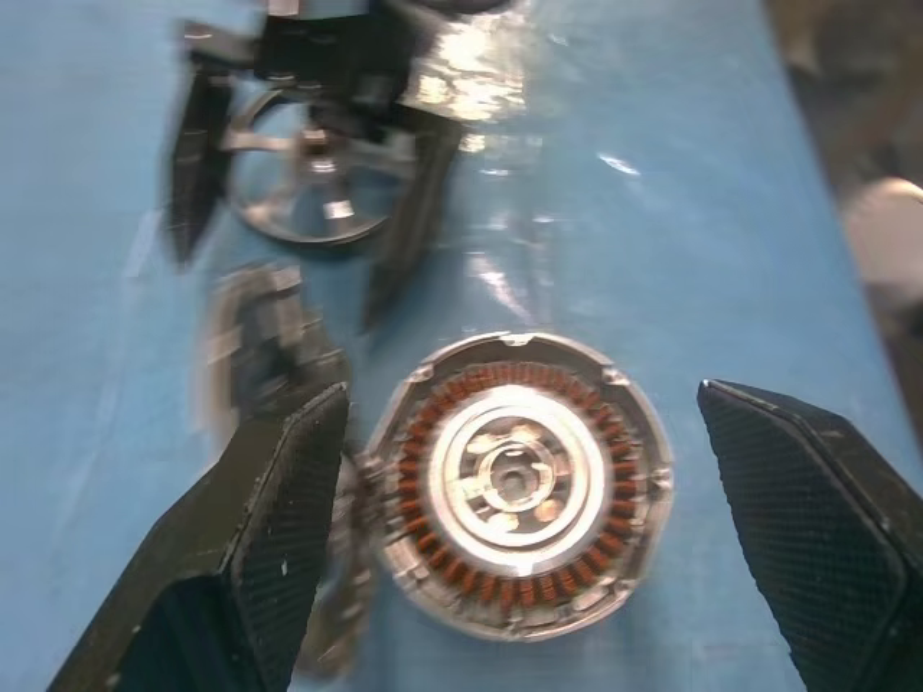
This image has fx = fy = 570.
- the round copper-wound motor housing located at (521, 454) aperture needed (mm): 91
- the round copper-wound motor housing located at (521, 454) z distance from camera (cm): 18.2
